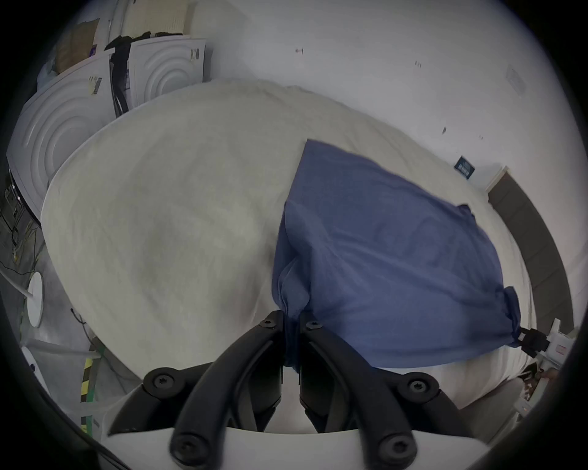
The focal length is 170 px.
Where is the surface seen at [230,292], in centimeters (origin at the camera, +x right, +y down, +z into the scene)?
(-5.5, 4.9, 14.0)

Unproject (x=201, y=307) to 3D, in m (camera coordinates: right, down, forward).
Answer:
(-0.078, 0.061, 0.126)

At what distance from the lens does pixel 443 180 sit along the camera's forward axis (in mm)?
468

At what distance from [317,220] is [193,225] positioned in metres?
0.138

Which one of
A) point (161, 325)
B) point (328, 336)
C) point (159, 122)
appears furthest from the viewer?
point (159, 122)

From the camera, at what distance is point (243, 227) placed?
0.178 metres

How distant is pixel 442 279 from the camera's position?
0.600ft

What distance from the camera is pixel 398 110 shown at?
28.44 inches

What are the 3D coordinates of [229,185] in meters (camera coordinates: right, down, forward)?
(-0.082, -0.065, 0.207)

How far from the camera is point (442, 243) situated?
0.231 metres

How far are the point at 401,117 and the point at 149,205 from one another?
120.5cm

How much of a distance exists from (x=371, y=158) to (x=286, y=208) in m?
0.268

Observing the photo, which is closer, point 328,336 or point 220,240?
point 328,336

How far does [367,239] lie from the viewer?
195 mm

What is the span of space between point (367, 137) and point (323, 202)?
38.4cm

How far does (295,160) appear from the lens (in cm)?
26.8

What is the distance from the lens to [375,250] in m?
0.187

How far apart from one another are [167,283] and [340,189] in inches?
9.24

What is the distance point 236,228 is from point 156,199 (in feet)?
0.387

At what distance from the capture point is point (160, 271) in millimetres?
131

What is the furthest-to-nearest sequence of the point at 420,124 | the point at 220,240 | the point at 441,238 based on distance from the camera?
the point at 420,124 > the point at 441,238 > the point at 220,240

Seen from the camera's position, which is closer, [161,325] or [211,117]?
[161,325]

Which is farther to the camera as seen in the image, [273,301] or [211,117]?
[211,117]
